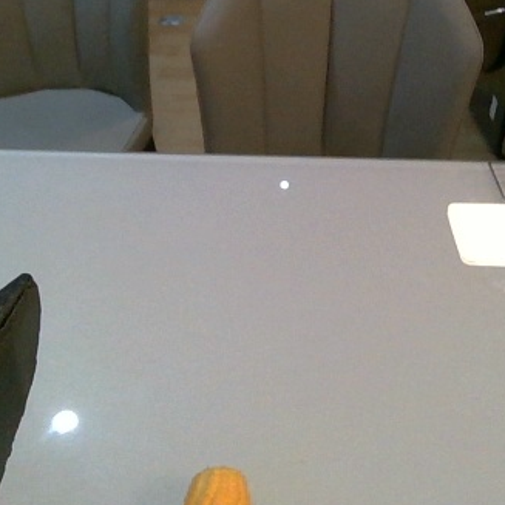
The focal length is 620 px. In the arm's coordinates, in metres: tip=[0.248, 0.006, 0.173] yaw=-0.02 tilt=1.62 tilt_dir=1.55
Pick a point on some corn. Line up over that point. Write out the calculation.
Corn: pixel (218, 502)
Spot straight below the gripper: below the picture
Offset right in the picture ≈ -0.032 m
Offset up in the picture ≈ 0.156 m
Picture right, in the arm's axes = (cos(yaw), sin(yaw)) = (cos(-0.02), sin(-0.02)) = (1.000, -0.020)
Picture up, in the arm's axes = (-sin(yaw), cos(yaw)) = (0.020, 1.000)
Move = offset right · picture right + offset up · picture up = -0.032 · (1.000, -0.020) + 0.156 · (0.020, 1.000) = (-0.029, 0.157) m
New position = tip + move = (0.248, 0.006) + (-0.029, 0.157) = (0.219, 0.163) m
Length of the move = √((-0.029)² + 0.157²) = 0.160 m
Lined up already (within 0.02 m)? 0.160 ≥ 0.02, so no
